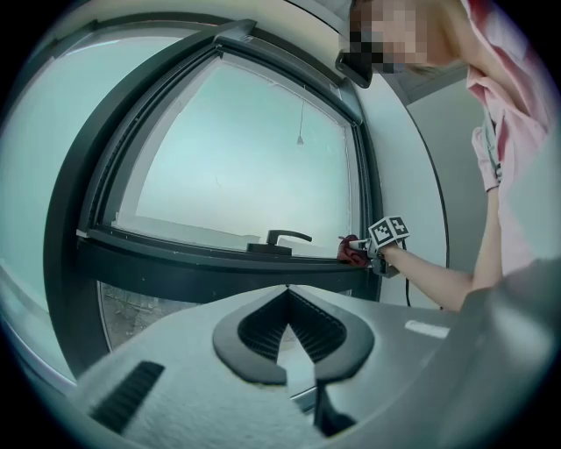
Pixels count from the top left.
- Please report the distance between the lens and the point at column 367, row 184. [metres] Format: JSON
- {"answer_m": 0.519}
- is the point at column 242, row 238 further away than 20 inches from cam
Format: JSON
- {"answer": false}
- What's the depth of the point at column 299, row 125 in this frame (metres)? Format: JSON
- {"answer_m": 0.470}
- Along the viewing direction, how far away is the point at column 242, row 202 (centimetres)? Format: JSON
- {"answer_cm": 33.3}
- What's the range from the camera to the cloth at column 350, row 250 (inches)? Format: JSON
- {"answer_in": 16.5}
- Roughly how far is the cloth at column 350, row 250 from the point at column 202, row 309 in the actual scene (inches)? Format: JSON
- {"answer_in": 17.8}
